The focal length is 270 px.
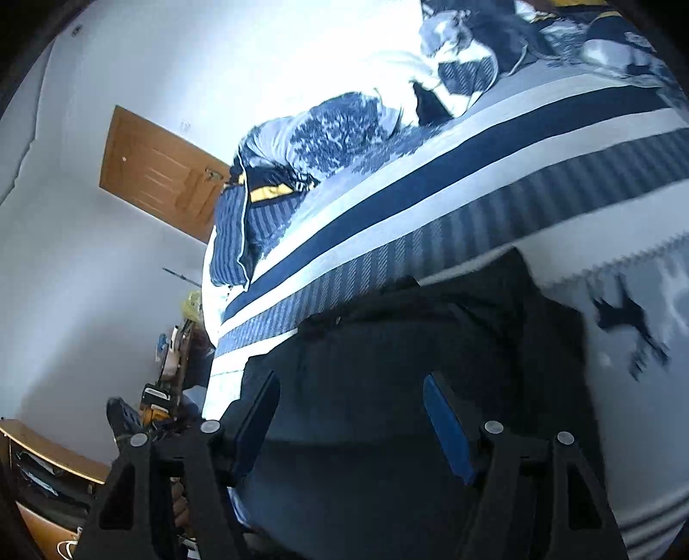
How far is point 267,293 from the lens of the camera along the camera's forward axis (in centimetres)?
76.5

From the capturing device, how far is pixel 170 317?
1.963 meters

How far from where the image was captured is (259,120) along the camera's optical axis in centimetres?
145.3

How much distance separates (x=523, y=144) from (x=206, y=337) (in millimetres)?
2004

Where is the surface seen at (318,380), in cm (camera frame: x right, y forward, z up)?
(-3.2, 26.5, -7.9)

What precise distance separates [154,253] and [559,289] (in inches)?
109.75

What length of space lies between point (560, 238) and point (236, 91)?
6.423ft

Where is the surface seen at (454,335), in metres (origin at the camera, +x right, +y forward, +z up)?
(0.088, 0.208, -0.027)

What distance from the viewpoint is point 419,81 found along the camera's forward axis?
45.4 cm

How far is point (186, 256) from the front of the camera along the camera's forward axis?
7.487 feet

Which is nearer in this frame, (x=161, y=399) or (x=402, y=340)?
(x=402, y=340)

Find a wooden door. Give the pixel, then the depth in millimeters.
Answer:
[159,172], 1656 millimeters

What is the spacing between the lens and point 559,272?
0.215 meters

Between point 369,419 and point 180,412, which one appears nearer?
point 369,419

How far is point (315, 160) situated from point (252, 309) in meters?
0.511

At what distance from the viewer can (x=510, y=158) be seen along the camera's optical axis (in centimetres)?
30.9

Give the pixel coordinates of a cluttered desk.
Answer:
(52,470)

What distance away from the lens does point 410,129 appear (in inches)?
21.65

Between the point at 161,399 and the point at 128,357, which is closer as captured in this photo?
the point at 161,399
